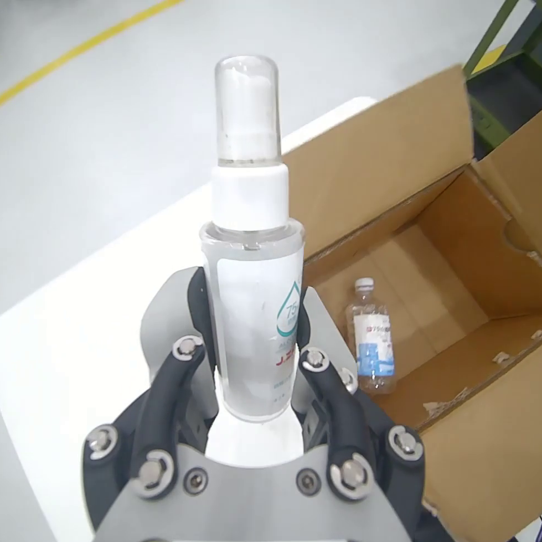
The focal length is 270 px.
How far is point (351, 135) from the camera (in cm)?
29.6
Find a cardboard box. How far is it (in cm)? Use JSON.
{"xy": [484, 258], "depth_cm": 39.4}
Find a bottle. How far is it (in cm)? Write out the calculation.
Position in the image: (253, 246)
Edge pixels: (201, 245), (304, 232)
Span in the image = √((304 − 201)² + (245 − 232)²) = 104 px
Actual span ≈ 3.9 cm
Distance from the camera = focal length × actual span / span in the image = 270 × 3.9 / 104 = 10.1 cm
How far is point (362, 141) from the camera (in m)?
0.303
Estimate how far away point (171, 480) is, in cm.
5.7
